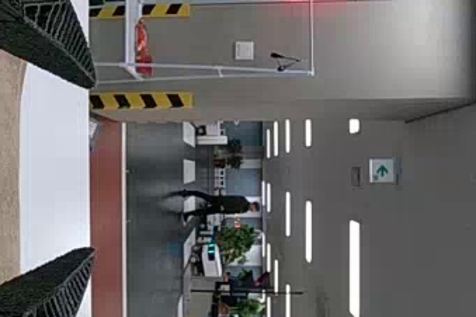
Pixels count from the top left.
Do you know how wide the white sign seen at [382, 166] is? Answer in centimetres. 25.4 centimetres.
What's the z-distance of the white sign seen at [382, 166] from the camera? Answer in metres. 2.910 metres.
